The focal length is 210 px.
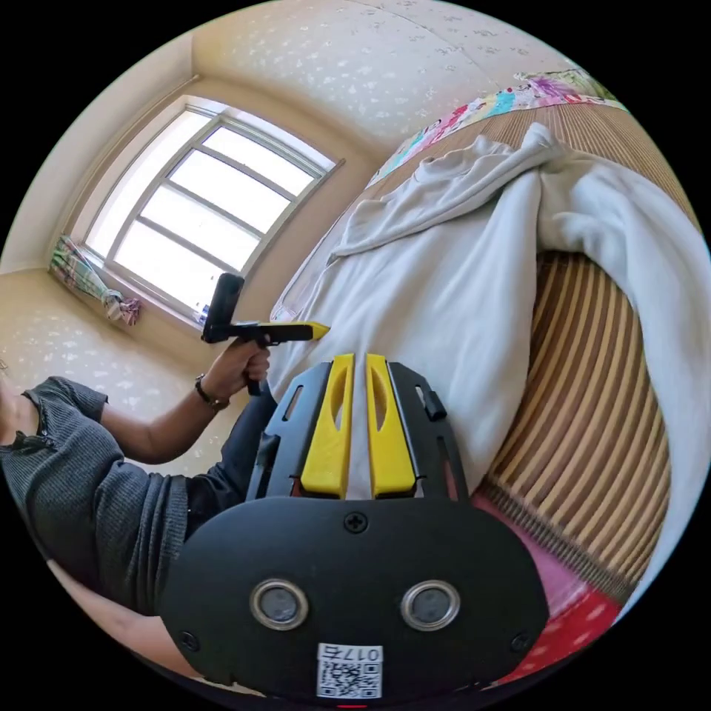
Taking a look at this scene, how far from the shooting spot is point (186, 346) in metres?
1.452

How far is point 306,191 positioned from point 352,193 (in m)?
0.421

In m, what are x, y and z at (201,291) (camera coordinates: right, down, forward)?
(-1.381, -0.643, 1.489)

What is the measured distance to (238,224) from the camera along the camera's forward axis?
1.446m

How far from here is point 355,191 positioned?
1534 mm

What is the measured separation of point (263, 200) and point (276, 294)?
97.2cm

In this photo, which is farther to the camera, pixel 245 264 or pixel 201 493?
pixel 245 264

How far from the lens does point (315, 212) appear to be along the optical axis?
1.511 meters

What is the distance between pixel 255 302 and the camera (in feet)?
5.323

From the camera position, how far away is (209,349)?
1.567 meters

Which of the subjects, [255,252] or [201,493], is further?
[255,252]

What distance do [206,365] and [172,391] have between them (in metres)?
0.491

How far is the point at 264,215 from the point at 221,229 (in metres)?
0.412

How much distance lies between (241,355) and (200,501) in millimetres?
305

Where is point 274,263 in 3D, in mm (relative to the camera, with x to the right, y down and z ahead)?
(-685, -847, 1562)

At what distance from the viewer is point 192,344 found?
147.7cm

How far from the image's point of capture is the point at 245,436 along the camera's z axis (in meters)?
0.414

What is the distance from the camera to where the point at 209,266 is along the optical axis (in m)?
1.465

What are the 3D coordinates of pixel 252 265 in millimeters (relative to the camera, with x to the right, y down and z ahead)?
(-871, -825, 1513)
